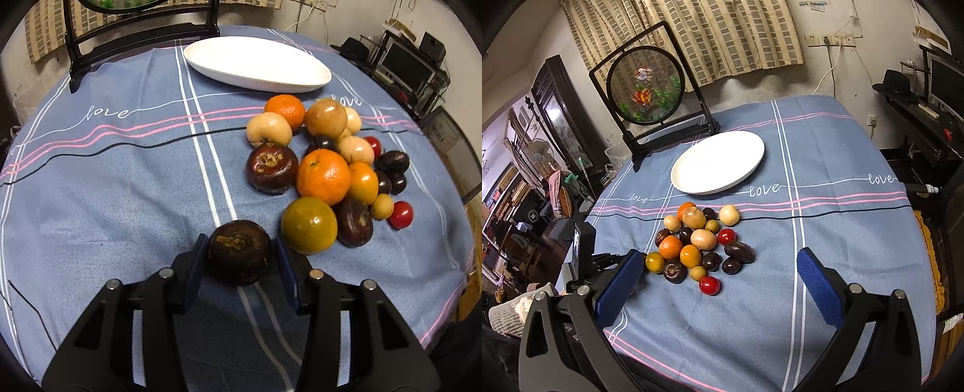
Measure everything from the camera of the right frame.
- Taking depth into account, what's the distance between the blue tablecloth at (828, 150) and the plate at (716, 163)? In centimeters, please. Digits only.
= 29.3
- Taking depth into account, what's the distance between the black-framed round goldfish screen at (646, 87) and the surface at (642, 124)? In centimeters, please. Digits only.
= 14.8
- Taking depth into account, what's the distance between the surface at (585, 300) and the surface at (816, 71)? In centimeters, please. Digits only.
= 131.3
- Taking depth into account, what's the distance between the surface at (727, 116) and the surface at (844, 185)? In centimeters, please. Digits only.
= 54.6
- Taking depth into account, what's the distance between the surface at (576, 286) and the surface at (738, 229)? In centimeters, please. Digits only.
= 30.4
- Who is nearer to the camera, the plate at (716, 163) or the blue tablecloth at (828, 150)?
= blue tablecloth
